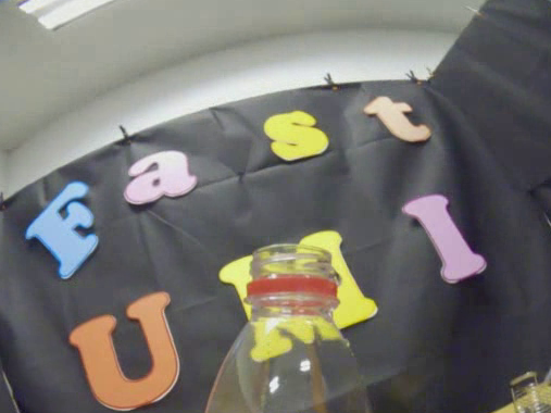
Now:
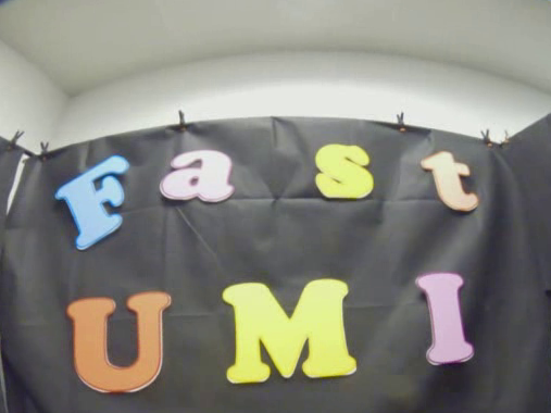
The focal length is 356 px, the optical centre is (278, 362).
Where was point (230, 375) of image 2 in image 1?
[254, 354]
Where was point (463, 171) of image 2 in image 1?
[405, 108]
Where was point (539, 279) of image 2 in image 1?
[517, 183]
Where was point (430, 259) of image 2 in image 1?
[408, 189]
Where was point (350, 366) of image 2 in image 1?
[370, 308]
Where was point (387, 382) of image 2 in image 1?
[412, 313]
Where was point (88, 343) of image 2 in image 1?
[99, 365]
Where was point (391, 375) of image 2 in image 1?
[414, 305]
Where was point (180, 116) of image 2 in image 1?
[123, 131]
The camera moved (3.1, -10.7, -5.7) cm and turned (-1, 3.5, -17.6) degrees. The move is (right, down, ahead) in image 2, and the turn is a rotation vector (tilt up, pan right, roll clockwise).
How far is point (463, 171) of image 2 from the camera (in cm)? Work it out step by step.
Match in image 1: (405, 108)
Lens distortion: too large to triangulate
Estimated depth ~ 98.6 cm
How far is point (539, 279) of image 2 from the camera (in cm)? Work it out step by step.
Match in image 1: (517, 183)
Lens distortion: too large to triangulate
Estimated depth ~ 96.9 cm
